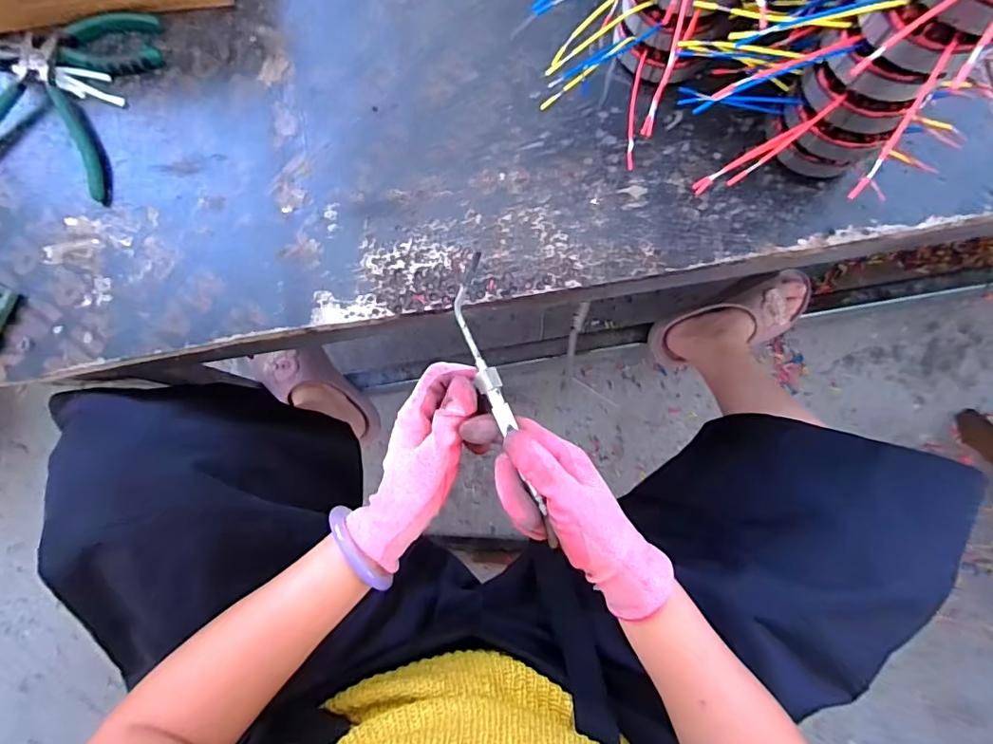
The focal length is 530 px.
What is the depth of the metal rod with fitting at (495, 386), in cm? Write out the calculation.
Endpoints: (474, 251), (553, 548)
True size ~ 21.1 cm
Apparent size = sqrt((553 - 474)**2 + (548 - 251)**2) = 307 px
Distance from the camera = focal length * true size / apparent size = 530 * 21.1 / 307 = 36.4 cm
